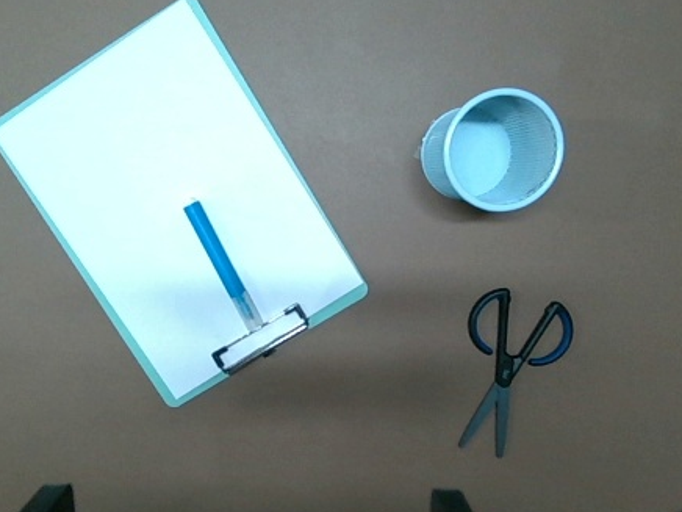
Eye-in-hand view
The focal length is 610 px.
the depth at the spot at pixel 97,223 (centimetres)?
54.2
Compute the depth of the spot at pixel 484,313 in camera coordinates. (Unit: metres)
0.576
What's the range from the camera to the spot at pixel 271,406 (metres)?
0.572
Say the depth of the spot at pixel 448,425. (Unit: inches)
23.0
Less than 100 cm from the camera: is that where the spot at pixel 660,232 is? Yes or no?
yes
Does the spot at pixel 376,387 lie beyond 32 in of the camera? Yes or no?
no
